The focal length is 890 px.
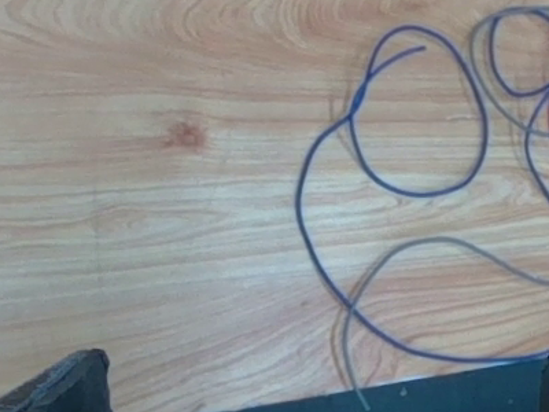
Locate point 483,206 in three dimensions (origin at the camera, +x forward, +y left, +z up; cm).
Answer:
(41.8, -10.0, -0.1)

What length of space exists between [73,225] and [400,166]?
0.148 meters

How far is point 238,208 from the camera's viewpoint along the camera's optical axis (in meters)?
0.381

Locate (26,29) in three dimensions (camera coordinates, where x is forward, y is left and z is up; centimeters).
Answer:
(36.4, 9.7, 6.9)

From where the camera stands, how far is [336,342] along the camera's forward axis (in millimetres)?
386

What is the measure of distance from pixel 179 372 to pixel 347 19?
0.574 feet

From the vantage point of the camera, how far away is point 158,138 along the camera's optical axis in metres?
0.375

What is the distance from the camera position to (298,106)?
0.396 m

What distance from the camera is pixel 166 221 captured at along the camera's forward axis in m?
0.370

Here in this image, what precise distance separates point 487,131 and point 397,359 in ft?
0.385

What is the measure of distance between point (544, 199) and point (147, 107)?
19.5 cm

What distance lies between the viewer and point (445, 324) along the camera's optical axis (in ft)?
1.323

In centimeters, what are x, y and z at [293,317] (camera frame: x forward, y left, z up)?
(38.2, -0.8, -4.8)

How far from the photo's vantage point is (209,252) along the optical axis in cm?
37.4

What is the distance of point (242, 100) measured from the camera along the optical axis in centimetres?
38.8

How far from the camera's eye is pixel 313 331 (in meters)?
0.383

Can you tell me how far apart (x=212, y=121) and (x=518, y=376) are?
18.7cm
